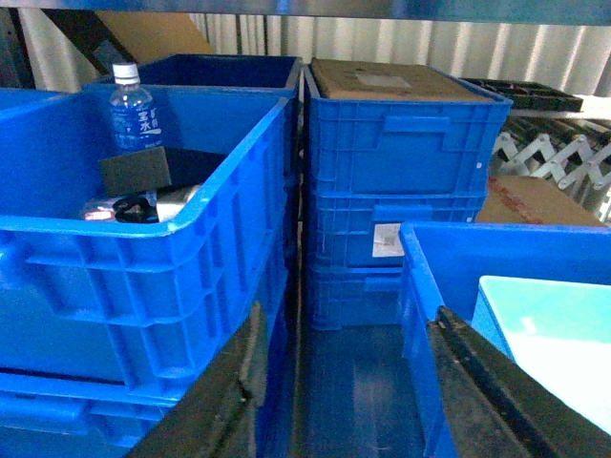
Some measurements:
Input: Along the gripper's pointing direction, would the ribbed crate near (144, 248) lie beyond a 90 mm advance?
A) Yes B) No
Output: A
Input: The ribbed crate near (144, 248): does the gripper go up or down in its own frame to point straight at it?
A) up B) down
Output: B
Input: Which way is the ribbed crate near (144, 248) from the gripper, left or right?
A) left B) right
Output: A
